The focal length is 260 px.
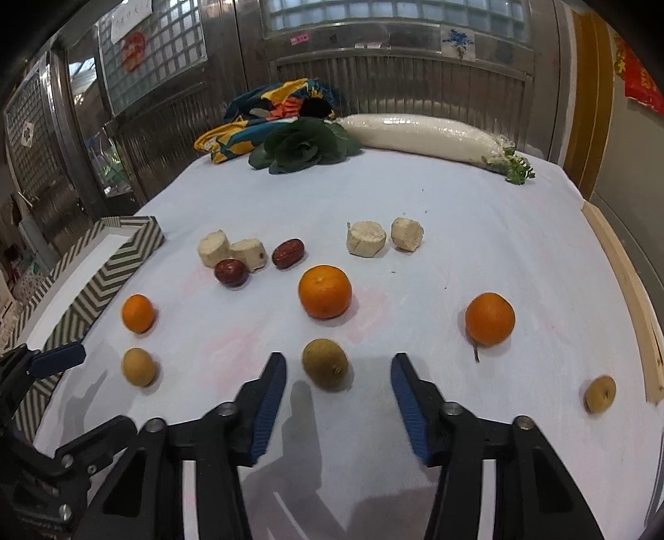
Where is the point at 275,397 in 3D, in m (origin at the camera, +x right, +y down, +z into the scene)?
(-0.024, 0.041, 0.096)

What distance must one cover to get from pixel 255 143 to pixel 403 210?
15.04 inches

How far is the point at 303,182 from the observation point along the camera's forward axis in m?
0.31

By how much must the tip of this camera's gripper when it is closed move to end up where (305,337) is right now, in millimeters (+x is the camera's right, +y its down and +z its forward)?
(-19, -10, 29)

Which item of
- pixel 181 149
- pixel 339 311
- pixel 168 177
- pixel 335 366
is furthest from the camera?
pixel 168 177

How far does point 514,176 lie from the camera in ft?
0.94

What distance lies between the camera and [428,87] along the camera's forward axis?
41.0 cm

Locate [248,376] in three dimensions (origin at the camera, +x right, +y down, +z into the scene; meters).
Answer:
(-0.051, 0.049, 0.143)

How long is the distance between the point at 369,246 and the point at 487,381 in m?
0.13

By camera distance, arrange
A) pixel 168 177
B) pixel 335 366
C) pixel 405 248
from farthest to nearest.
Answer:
pixel 168 177
pixel 405 248
pixel 335 366

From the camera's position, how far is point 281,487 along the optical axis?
99 mm

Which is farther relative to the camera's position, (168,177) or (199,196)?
(168,177)

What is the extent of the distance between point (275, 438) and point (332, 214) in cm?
20.7

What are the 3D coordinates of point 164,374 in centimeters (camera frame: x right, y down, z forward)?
(-12.0, 5.6, 14.5)

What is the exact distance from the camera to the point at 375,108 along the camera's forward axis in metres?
0.49

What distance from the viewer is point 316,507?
0.299 feet

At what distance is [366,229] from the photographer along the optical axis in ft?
0.66

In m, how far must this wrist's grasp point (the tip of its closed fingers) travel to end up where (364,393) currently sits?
0.02

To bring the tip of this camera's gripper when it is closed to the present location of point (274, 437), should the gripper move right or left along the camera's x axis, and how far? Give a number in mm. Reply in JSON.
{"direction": "left", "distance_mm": 33}

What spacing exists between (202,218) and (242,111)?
1.438 feet

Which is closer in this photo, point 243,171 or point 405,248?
point 405,248

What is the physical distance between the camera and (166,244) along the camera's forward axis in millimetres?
259

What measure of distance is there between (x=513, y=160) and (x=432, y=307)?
0.32 meters

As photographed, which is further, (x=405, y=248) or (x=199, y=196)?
(x=199, y=196)

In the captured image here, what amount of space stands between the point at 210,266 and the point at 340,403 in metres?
0.17

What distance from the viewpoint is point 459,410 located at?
7.2 cm

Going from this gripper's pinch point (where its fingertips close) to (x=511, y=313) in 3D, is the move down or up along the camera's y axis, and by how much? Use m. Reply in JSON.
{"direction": "up", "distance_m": 0.026}
